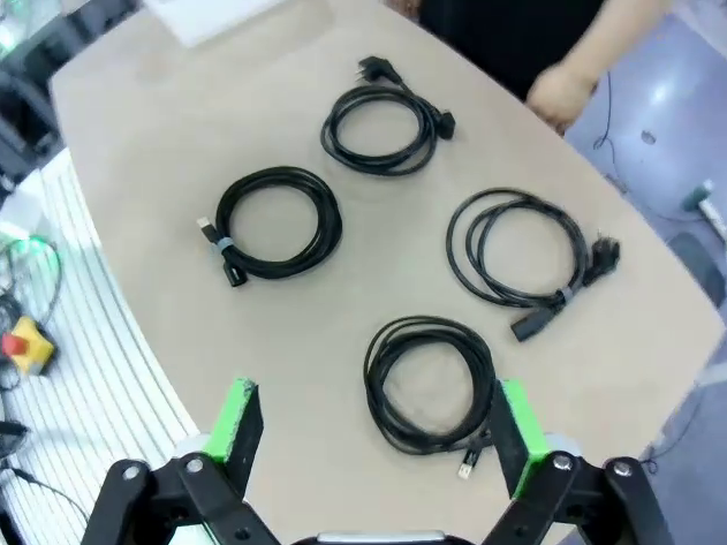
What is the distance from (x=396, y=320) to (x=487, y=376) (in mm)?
112

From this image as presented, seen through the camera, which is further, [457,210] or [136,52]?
[136,52]

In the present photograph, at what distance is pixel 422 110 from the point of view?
0.53 metres

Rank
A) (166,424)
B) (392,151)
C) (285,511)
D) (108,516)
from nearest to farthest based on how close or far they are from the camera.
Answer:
(108,516), (285,511), (392,151), (166,424)

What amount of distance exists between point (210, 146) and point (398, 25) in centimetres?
36.5

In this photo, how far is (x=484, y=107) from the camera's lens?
0.54m

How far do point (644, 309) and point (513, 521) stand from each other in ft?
1.57

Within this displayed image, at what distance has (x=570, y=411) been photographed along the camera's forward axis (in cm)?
40.0

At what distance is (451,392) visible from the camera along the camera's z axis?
41.9 cm

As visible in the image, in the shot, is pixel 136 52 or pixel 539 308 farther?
pixel 136 52

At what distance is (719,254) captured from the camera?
1.35 meters

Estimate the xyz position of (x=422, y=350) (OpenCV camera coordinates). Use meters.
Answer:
(0.062, 0.083, 0.436)

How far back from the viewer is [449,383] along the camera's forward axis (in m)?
0.42

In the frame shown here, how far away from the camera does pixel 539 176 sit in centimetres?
50.1

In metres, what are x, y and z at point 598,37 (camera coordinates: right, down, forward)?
(0.326, -0.330, 0.453)

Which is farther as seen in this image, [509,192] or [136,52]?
[136,52]

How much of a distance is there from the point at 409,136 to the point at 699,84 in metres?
2.40

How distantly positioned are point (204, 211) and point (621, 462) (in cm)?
52.5

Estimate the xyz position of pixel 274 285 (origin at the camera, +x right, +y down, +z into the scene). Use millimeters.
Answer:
(-102, 14, 473)

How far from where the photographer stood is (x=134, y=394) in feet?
1.91

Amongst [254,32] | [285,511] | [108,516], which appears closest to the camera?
[108,516]

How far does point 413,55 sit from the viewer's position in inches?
23.04

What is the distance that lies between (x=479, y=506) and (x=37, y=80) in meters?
2.43
